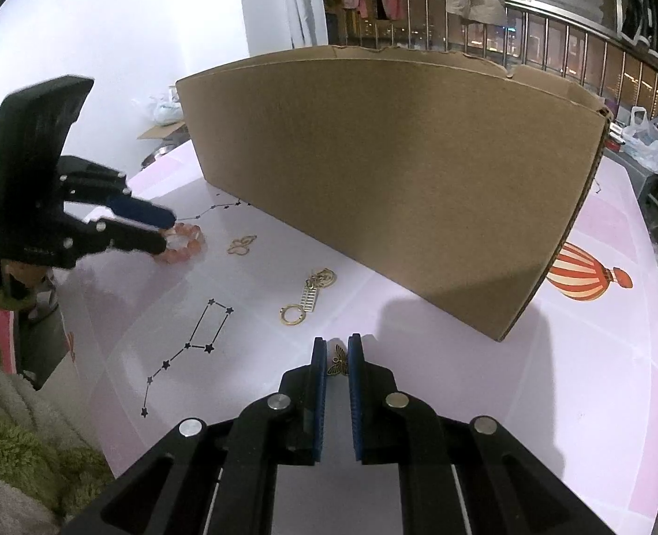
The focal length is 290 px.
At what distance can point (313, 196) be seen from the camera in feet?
0.520

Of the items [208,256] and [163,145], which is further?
[163,145]

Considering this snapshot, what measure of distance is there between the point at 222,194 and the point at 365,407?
23.5cm

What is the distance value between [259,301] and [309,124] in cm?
9.7

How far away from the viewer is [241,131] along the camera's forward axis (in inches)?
6.55

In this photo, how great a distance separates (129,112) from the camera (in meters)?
1.077

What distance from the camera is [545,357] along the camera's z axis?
111 millimetres

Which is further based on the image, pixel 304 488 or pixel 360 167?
pixel 360 167

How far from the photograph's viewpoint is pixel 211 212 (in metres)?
0.231

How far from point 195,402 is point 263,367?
0.040 metres

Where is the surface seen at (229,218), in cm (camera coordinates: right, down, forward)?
(-8.0, -3.9, 22.0)

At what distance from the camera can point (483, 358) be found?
118 mm

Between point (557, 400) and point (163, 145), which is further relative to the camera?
point (163, 145)

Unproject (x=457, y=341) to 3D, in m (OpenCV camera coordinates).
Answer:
(0.063, 0.036, 0.127)

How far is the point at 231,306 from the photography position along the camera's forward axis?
0.515 feet

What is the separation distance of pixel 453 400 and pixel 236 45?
1474 millimetres

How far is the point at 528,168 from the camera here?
68 mm

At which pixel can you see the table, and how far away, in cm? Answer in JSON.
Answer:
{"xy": [571, 379], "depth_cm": 9.9}
